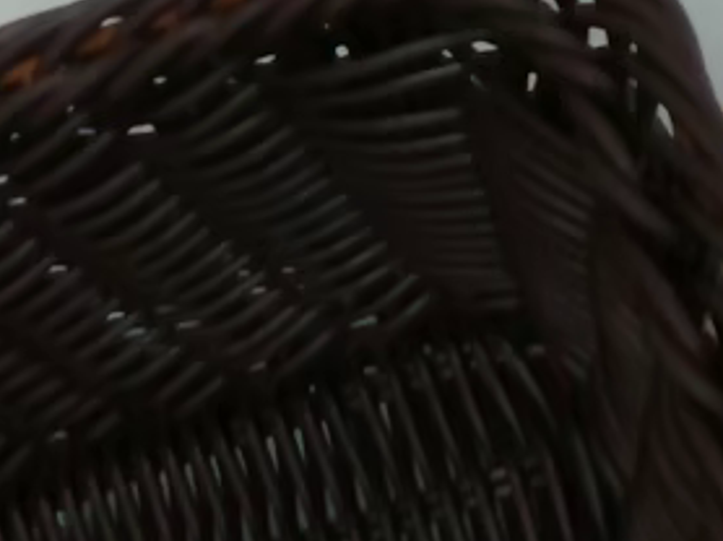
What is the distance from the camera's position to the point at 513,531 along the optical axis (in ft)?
1.00

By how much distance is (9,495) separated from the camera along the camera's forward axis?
1.048 ft

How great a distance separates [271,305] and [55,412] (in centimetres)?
4.9

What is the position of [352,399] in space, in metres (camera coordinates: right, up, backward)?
(-0.002, -0.026, -0.315)

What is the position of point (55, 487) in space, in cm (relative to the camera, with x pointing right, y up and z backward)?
(-6.1, -4.4, -31.7)

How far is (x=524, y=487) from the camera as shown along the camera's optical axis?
307 millimetres

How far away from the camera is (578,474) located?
0.30 meters

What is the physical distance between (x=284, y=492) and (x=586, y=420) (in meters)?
0.06

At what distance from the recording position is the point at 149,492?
0.31m

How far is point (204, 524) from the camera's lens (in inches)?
12.22

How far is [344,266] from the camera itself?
0.30m

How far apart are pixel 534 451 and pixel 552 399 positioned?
11 millimetres

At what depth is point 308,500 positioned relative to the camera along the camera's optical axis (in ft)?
1.02

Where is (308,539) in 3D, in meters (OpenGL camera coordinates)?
(-0.010, -0.053, -0.308)

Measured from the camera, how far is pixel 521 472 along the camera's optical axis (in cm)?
30.8
